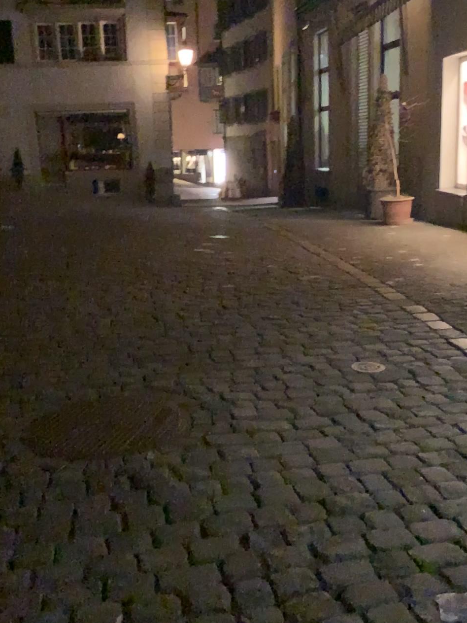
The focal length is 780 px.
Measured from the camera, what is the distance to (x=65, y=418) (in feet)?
11.9

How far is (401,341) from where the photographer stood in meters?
4.74

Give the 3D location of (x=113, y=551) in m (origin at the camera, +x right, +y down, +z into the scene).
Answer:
(-0.39, 0.79, 2.56)

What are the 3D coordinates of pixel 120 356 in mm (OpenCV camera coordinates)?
(-656, 261, 4553)

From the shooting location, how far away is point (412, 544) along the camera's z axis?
2.51m

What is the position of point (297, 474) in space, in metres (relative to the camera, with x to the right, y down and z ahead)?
(0.25, 0.64, 3.06)

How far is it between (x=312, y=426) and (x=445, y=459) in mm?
635

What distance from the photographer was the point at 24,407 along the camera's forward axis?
3779 mm

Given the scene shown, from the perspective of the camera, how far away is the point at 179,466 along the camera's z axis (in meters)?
3.13

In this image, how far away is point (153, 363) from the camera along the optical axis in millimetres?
4414

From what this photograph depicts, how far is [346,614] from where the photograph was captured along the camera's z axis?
7.17 feet

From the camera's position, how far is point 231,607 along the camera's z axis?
7.41 feet

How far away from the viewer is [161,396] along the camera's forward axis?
390cm
